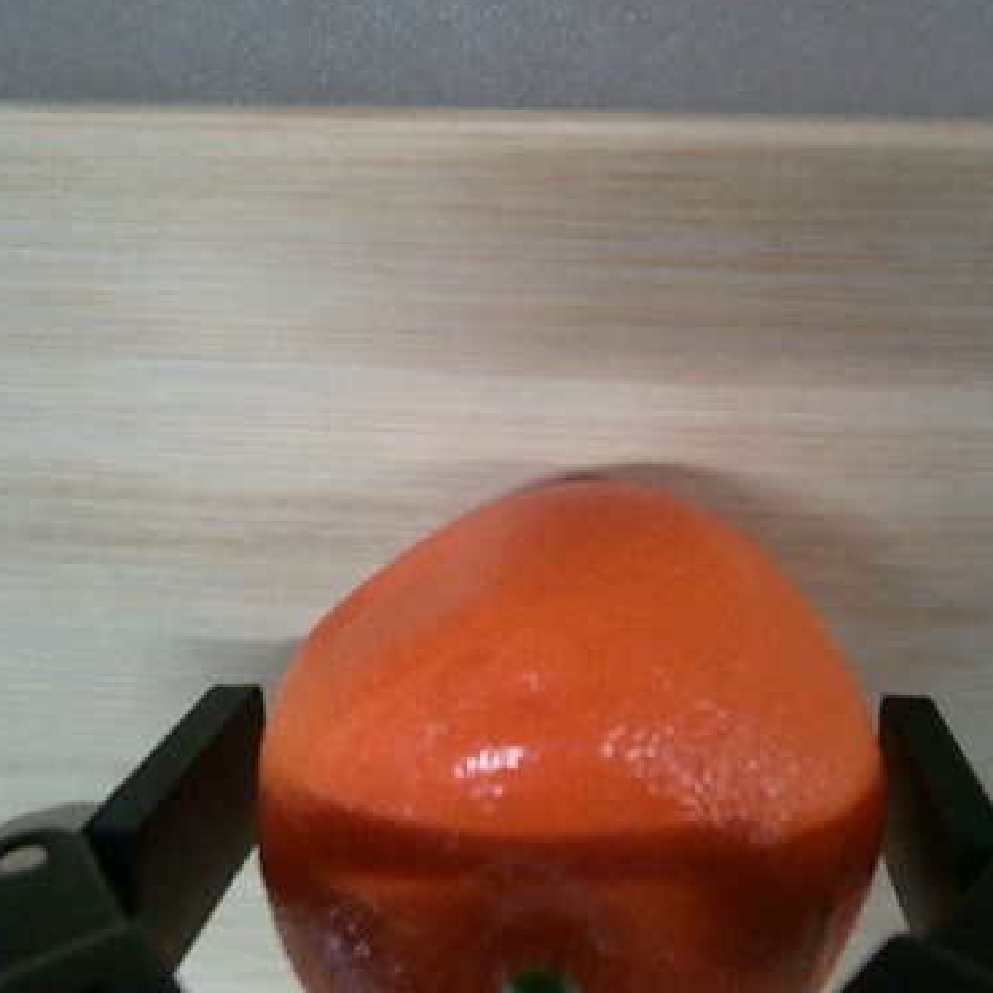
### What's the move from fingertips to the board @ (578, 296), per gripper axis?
0 centimeters to the right, 7 centimeters up and 1 centimeter back

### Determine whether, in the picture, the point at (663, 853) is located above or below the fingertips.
below

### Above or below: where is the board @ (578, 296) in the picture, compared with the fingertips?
above

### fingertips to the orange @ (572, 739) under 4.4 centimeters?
no

